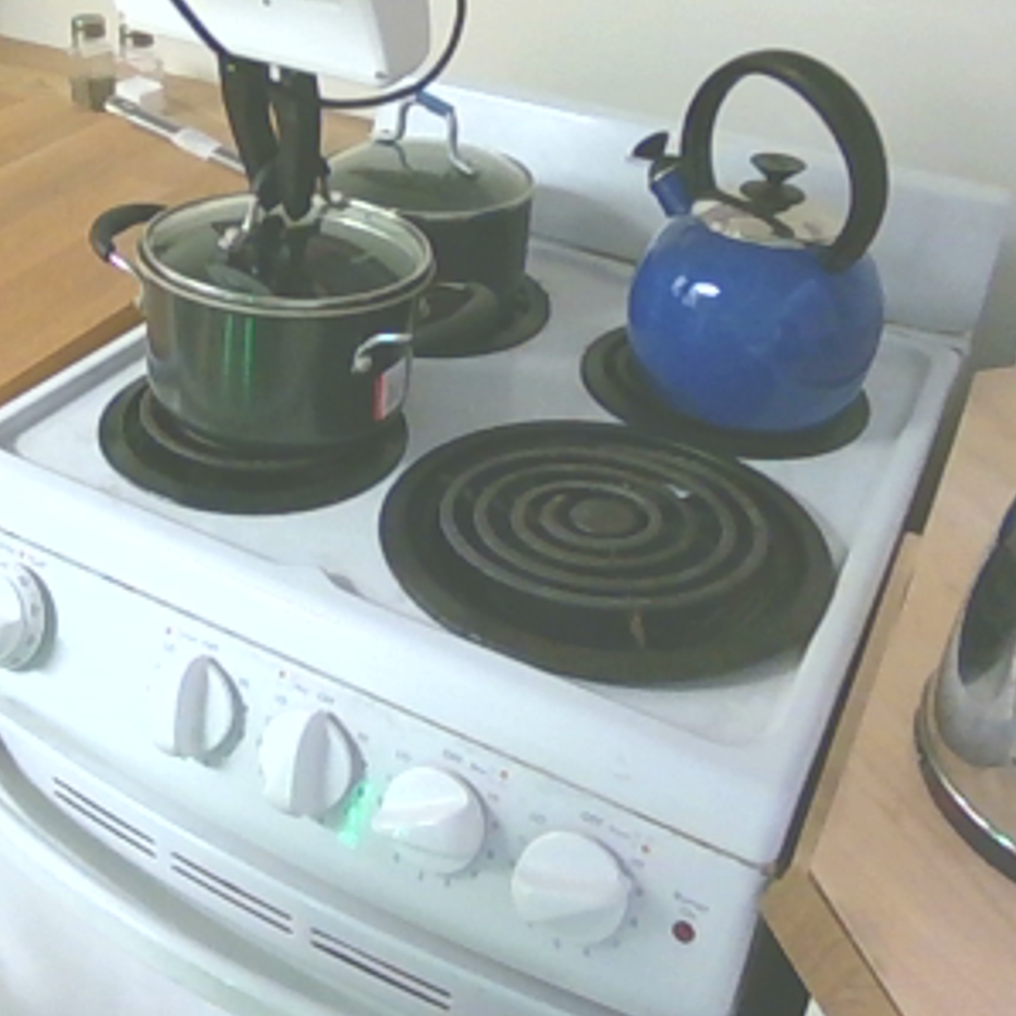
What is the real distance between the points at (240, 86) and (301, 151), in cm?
4.9
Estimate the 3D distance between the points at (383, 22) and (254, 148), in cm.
14.3
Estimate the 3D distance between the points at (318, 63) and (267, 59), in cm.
4.4
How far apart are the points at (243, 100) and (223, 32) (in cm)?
4.2
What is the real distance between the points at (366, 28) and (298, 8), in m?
0.047
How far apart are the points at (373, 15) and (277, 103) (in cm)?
10.5
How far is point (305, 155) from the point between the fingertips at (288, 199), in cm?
3.4
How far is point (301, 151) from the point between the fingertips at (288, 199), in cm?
3.7
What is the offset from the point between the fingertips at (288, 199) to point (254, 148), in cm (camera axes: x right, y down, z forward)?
-1.9, -2.7, -2.0
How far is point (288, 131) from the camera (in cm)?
72.7
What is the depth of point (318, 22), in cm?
66.3
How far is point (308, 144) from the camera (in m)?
0.748
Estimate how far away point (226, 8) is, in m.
0.703
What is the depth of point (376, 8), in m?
0.631
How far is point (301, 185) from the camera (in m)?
0.761
